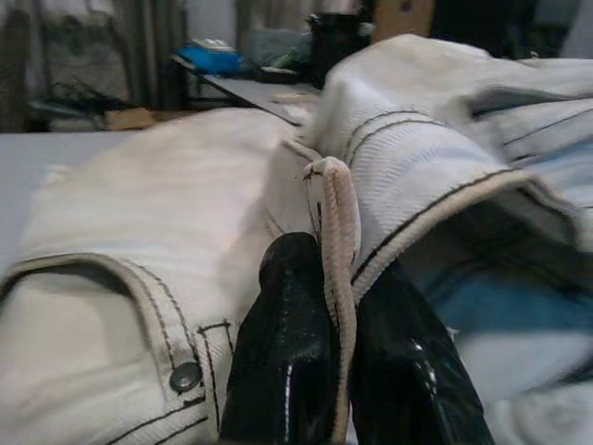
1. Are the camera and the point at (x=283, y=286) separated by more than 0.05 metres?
Yes.
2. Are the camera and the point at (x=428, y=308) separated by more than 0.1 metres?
No.
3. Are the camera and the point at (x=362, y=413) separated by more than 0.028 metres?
Yes.
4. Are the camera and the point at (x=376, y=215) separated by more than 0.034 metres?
Yes.
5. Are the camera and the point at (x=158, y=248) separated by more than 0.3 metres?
No.
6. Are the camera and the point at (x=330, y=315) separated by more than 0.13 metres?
No.
